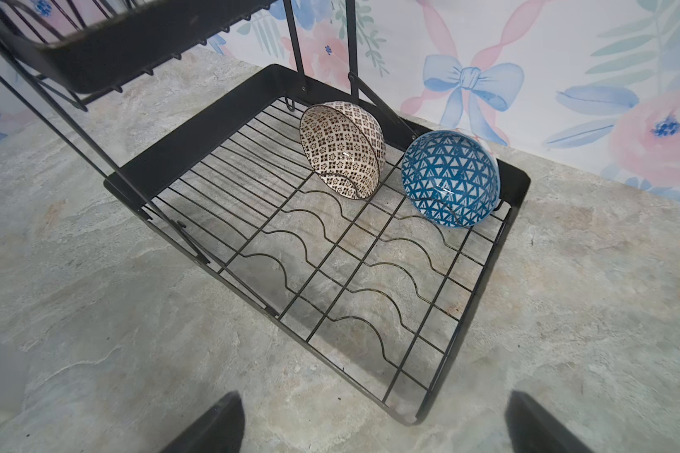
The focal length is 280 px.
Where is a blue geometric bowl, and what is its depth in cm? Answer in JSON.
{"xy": [451, 173], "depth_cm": 31.9}
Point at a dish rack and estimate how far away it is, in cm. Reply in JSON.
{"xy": [365, 280], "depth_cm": 32.4}
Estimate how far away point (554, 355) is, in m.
0.294
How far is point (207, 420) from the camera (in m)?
0.080
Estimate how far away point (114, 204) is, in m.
0.380
